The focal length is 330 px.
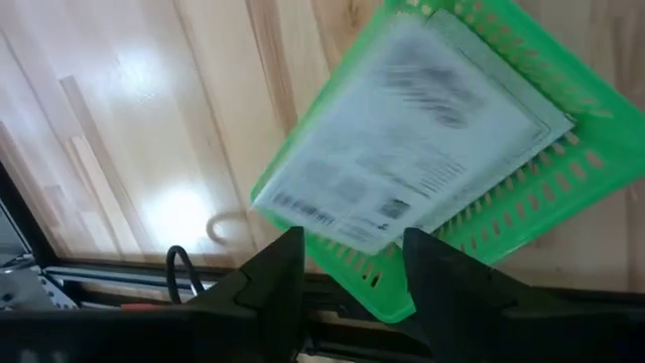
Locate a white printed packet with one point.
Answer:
[413,131]

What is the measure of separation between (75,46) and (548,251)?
1.323ft

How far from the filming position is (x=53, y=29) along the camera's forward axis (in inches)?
11.05

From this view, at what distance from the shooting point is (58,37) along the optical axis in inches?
11.11

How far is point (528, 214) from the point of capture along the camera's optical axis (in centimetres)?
15.5

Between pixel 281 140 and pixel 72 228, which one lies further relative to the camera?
pixel 72 228

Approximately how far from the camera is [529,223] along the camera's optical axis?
153mm

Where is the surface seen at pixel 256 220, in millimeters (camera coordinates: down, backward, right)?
(32, -288, -61)

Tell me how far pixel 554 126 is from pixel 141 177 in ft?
1.092

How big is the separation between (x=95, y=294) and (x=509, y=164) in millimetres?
493

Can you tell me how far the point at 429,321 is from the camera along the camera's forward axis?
85 millimetres

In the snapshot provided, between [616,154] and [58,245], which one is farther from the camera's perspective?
[58,245]

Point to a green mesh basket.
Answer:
(524, 192)

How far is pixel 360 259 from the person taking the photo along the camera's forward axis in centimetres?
21.2

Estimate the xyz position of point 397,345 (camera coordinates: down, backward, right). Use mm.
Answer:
(135, -272, 61)

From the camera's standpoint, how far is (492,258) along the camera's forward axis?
0.163m

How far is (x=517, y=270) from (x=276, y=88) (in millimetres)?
209

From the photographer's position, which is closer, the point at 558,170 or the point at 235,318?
the point at 235,318

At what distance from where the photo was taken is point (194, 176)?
0.294 metres
